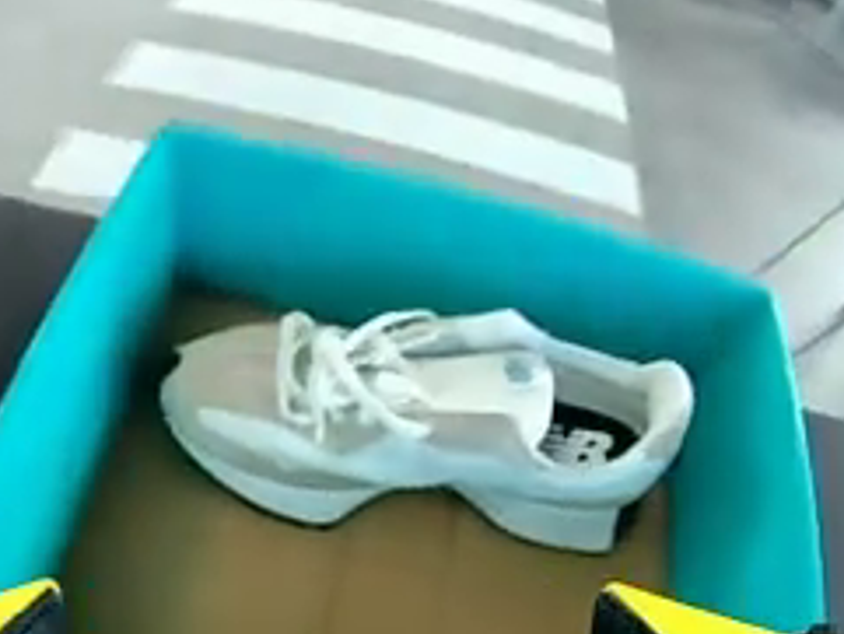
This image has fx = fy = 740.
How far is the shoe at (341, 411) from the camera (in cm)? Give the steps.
True size ≈ 26.9 cm
Opposite edges: (161, 393), (677, 445)
Size in the image = √((677 - 161)² + (445 - 393)²) = 519 px
Distance = focal length × true size / size in the image = 740 × 26.9 / 519 = 38.4 cm
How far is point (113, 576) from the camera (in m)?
0.372
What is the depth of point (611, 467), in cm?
35.3
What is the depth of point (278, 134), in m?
1.822
